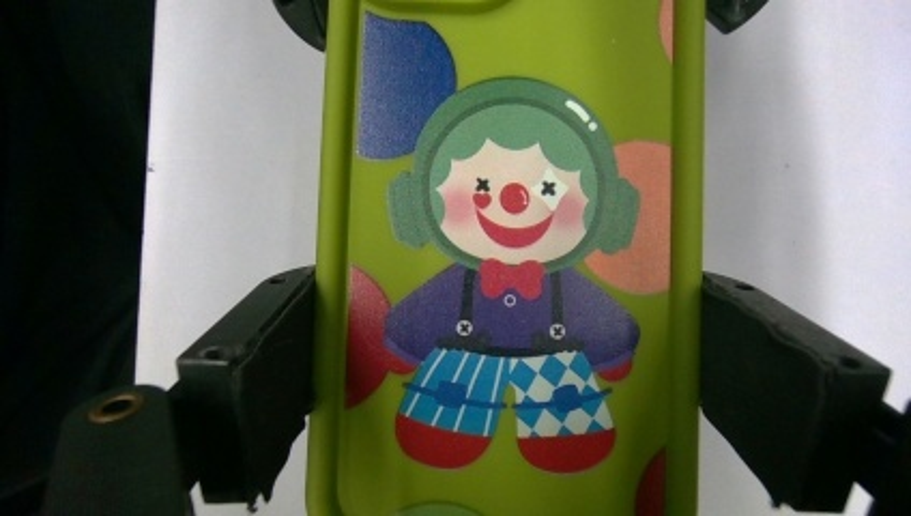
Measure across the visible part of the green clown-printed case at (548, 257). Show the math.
Physical span ≈ 6.3 cm
Edges: (319, 255), (699, 259)
Apparent span = √((699 - 319)² + (259 - 255)²) = 380 px
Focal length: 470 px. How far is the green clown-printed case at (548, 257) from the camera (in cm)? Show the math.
Distance = focal length · physical span / apparent span = 470 · 6.3 / 380 = 7.8 cm
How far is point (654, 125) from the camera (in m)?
0.08
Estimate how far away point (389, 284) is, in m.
0.08
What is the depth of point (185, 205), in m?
0.18
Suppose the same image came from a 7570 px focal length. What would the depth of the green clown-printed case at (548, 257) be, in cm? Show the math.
Distance = focal length · physical span / apparent span = 7570 · 6.3 / 380 = 125.5 cm
